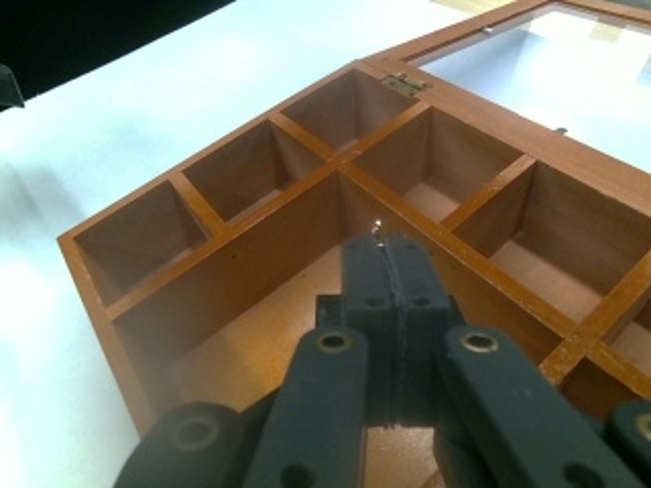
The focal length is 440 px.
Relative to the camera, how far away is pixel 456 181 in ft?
0.787

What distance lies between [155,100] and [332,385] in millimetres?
385

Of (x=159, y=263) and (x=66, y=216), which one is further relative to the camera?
(x=66, y=216)

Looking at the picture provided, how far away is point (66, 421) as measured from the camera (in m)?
0.211

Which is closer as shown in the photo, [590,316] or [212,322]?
[590,316]

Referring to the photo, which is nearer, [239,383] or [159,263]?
[239,383]

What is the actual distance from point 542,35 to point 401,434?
31.5 cm

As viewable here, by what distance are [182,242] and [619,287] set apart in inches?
8.36

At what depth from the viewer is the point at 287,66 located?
38.1 centimetres

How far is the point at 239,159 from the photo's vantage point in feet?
0.817

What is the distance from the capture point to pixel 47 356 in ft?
0.777

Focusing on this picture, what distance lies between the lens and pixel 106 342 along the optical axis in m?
0.172

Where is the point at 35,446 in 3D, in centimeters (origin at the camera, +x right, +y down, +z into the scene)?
(-13.3, 9.3, 20.6)

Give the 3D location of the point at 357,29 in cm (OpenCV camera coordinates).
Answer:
(2.9, -19.4, 39.8)

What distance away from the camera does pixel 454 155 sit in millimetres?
230

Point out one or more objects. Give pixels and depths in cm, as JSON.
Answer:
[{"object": "box", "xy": [106, 314], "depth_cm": 18.1}]

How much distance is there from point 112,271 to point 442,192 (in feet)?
0.612

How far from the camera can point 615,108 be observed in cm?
27.0
